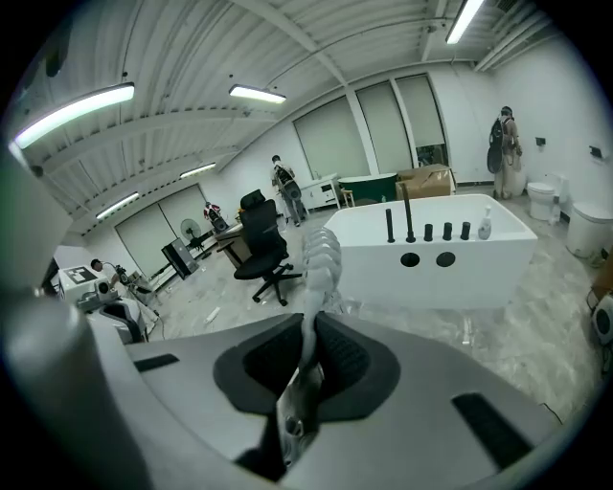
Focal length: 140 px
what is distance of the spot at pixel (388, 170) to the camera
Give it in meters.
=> approx. 2.93 m
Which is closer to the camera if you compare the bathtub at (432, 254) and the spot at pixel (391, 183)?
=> the bathtub at (432, 254)
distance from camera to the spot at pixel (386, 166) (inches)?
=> approx. 114 in
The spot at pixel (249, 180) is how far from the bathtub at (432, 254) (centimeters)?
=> approx. 538 cm
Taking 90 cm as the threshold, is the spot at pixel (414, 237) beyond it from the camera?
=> no
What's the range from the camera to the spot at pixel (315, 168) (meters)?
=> approx. 3.70 m
